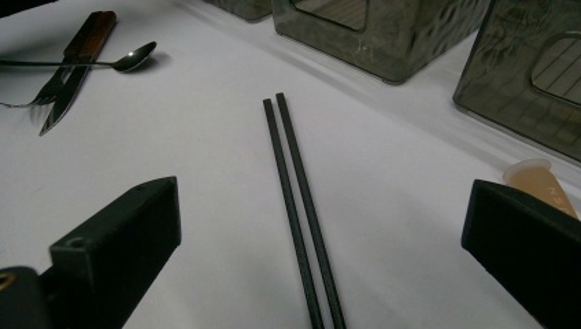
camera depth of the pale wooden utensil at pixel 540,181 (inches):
5.7
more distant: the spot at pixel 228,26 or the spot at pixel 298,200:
spot at pixel 228,26
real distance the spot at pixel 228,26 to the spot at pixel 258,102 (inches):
5.7
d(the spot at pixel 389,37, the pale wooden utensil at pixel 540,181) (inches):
4.9
